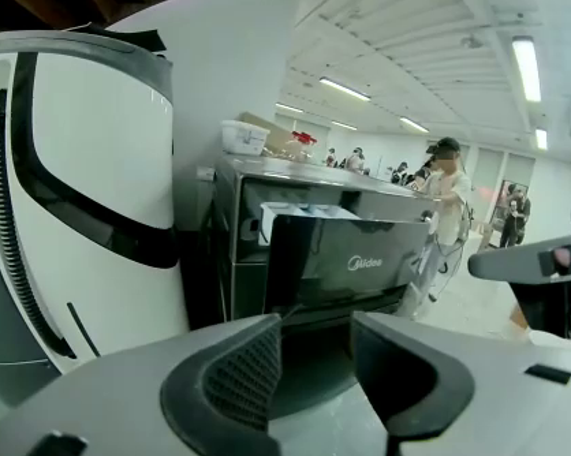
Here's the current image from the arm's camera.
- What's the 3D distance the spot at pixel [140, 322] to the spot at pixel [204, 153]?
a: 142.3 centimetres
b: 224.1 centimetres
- a
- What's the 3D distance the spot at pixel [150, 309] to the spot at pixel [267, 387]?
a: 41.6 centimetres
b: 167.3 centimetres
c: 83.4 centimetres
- a
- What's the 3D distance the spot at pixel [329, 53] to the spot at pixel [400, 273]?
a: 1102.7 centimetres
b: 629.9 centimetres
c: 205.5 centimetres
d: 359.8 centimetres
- d
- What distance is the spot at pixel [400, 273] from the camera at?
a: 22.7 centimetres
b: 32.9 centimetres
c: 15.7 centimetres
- a
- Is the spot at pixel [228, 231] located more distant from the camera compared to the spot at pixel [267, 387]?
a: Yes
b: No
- a
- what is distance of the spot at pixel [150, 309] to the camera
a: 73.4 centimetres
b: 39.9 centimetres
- b
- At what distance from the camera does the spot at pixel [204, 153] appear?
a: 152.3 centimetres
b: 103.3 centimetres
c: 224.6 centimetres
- a
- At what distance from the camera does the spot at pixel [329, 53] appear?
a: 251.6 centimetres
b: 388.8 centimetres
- a
